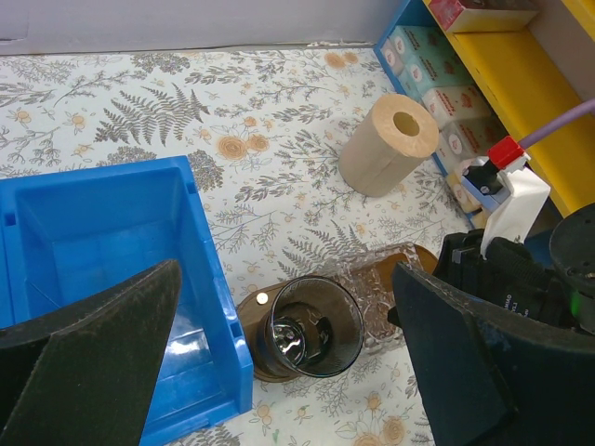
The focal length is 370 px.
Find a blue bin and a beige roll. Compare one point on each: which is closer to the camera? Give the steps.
Blue bin: at (84, 229), depth: about 37.9 cm
Beige roll: at (395, 137), depth: about 46.4 cm
Compare the depths: 37.9 < 46.4
Closer: blue bin
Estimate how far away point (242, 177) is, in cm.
49.2
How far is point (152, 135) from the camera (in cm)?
47.5
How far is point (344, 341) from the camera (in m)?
0.320
